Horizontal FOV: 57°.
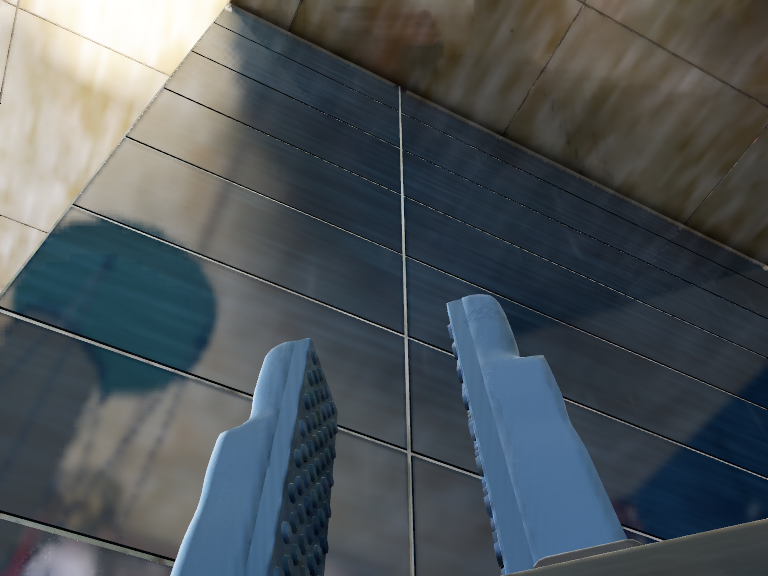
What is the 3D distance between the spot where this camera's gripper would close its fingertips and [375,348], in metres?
0.735

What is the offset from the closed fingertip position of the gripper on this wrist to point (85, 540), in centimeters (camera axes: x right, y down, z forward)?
(-22.7, 17.6, 38.7)

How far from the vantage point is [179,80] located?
3.948 ft

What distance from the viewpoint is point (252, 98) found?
1284 millimetres

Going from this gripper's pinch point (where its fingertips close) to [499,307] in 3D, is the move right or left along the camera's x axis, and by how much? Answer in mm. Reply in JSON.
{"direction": "right", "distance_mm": 21}

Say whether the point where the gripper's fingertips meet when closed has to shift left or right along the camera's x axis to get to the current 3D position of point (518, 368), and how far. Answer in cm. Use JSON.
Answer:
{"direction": "right", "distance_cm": 2.0}

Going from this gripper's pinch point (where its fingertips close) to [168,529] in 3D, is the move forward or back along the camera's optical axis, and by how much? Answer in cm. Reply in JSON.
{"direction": "forward", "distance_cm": 42.2}

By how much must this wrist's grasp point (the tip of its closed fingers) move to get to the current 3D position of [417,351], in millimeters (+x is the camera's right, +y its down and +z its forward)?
(42, 67, 768)

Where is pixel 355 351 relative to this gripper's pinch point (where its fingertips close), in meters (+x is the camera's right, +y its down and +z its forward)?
(-0.036, 0.062, 0.710)

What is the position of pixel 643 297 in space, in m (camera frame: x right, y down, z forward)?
(0.515, 0.019, 1.414)

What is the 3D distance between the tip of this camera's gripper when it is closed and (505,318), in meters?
0.029

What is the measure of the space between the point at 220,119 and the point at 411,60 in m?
0.685

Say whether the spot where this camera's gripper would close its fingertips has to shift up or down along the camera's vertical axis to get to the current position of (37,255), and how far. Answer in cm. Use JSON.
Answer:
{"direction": "up", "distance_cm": 4.9}

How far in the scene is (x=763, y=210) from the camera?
192.0 centimetres

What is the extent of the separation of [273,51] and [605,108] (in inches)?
32.36

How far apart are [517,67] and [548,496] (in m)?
1.737

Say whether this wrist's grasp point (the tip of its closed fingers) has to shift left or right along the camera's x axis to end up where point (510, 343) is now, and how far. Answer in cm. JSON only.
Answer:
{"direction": "right", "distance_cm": 2.1}

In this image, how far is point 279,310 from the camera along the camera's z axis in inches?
33.66

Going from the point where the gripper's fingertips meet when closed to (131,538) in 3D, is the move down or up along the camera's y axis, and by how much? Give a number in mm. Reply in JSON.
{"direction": "down", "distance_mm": 180}

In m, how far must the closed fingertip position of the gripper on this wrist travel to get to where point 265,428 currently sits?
0.040
